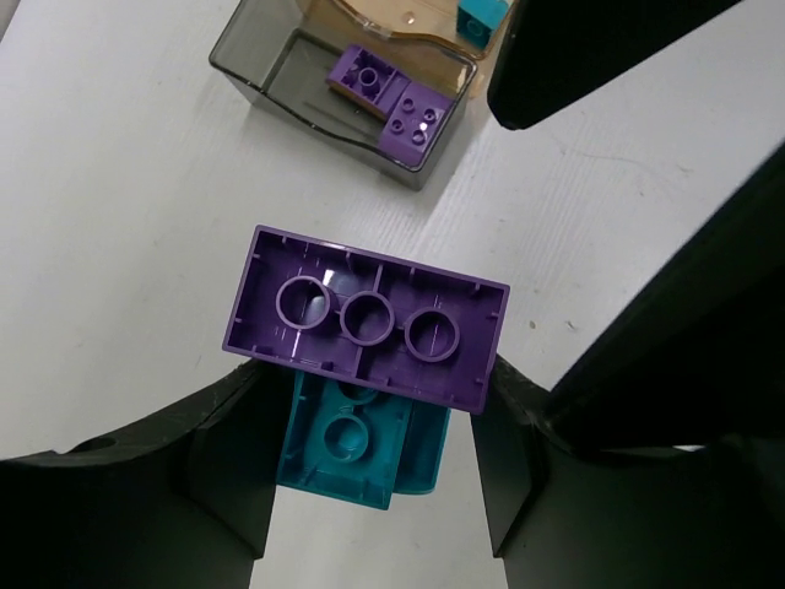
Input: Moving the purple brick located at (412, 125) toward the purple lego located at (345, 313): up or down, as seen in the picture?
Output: Down.
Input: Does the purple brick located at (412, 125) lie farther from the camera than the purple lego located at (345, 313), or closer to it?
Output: Farther.
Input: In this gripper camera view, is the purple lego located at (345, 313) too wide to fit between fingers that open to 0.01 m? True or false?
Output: True.
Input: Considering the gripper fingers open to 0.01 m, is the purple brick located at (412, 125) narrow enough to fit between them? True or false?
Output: False.
